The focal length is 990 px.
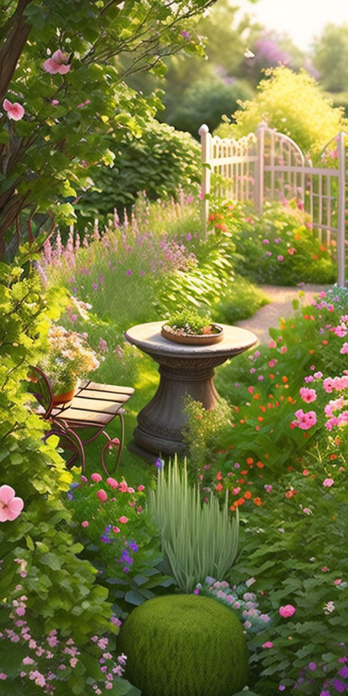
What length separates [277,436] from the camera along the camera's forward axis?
224 inches

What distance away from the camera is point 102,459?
20.4 feet

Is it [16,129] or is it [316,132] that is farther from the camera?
[316,132]

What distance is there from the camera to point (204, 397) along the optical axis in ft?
21.9

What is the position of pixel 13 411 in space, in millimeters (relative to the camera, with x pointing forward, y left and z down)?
(3760, 609, 242)

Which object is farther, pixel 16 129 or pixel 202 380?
pixel 202 380

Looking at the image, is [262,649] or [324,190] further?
[324,190]

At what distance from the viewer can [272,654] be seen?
4.11 metres

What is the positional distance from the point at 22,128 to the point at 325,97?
26.6m

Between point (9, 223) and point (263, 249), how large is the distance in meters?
8.44

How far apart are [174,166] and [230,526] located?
33.6 ft

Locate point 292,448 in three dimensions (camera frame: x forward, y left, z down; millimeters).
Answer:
(5723, -686, 583)

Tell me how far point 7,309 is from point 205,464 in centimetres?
278

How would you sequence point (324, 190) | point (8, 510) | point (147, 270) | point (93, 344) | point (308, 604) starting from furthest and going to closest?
point (324, 190), point (147, 270), point (93, 344), point (308, 604), point (8, 510)

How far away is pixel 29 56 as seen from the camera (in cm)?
420

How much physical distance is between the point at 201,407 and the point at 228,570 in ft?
5.28

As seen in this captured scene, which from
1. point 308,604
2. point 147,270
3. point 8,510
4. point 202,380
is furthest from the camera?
point 147,270

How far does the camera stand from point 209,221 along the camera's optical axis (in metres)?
11.7

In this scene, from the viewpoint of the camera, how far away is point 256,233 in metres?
12.4

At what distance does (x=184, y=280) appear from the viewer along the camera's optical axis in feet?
32.7

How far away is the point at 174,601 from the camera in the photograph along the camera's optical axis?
172 inches

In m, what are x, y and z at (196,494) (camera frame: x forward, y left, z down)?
(5.98, -0.14, 0.89)

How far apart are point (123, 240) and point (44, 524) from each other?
7057mm
